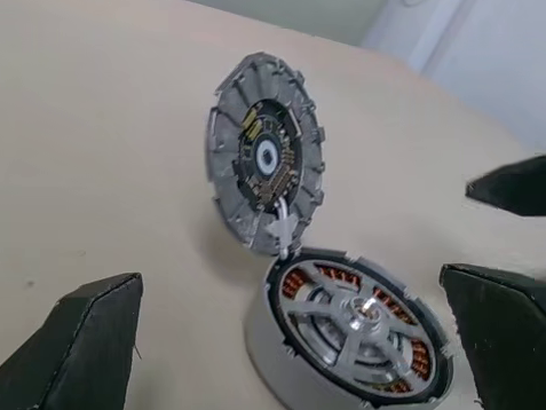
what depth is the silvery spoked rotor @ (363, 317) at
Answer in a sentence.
It's 19.5 centimeters away.
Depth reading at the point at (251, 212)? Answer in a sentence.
It's roughly 19.4 centimeters from the lens.
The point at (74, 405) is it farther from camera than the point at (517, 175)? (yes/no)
no
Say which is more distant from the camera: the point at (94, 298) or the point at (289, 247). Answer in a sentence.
I think the point at (289, 247).
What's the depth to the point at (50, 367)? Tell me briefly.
Looks like 6.1 centimeters.
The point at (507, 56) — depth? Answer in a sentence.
It's 96.9 centimeters away.
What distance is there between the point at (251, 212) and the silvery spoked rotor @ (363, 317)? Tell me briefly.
~6.6 centimeters
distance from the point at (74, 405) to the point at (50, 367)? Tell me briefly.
Estimated: 0.7 centimeters.
